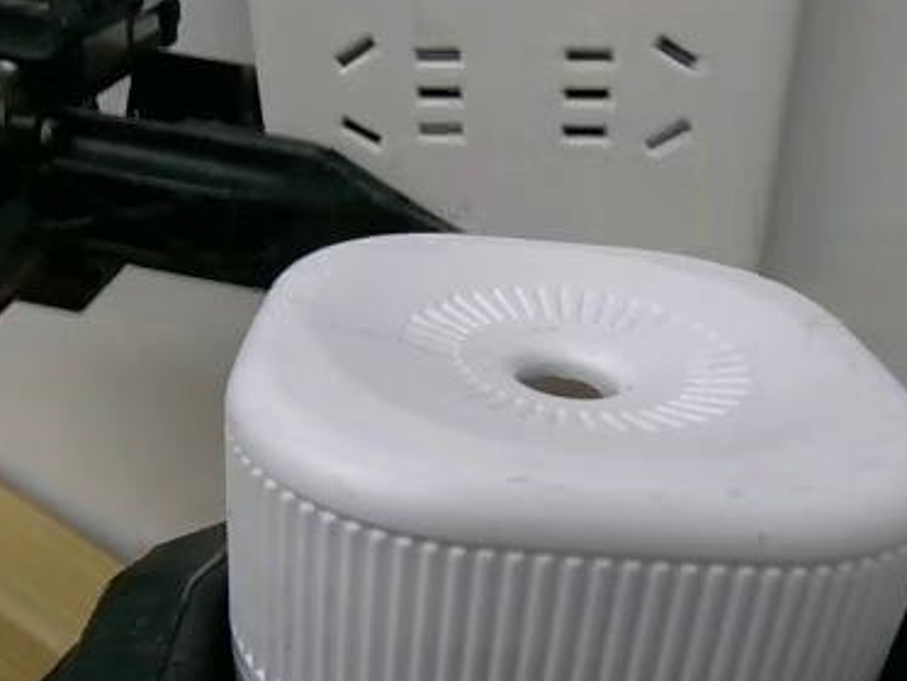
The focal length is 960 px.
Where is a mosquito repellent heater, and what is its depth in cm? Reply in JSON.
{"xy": [582, 589], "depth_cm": 6.2}
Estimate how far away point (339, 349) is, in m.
0.08
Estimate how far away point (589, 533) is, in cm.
6.1
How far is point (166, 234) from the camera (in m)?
0.16
